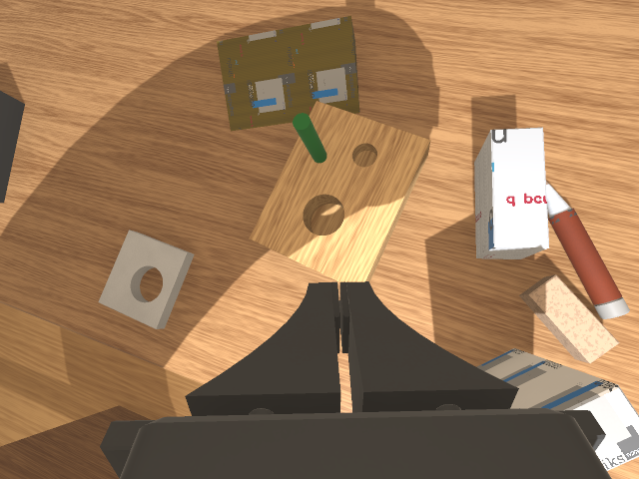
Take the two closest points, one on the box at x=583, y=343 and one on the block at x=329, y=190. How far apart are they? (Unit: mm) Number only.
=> 95
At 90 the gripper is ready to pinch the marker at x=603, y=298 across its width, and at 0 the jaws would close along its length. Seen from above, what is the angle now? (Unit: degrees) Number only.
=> 71
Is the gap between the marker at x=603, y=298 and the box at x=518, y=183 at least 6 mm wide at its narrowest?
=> yes
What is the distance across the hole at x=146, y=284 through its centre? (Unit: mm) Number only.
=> 30
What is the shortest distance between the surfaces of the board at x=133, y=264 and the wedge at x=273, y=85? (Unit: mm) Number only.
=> 110
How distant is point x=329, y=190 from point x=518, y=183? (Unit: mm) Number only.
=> 119
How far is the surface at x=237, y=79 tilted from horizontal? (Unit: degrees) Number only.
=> 23
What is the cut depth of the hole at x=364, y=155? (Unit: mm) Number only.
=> 13
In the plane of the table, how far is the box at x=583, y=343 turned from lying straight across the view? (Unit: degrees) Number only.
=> 54
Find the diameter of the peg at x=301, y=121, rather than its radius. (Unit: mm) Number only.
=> 11
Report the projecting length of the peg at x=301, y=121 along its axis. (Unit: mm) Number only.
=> 53
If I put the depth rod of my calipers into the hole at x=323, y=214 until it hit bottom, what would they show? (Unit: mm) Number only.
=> 25
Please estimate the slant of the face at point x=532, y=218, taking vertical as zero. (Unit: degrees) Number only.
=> 90
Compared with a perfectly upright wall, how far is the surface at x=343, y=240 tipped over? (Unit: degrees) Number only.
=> 90
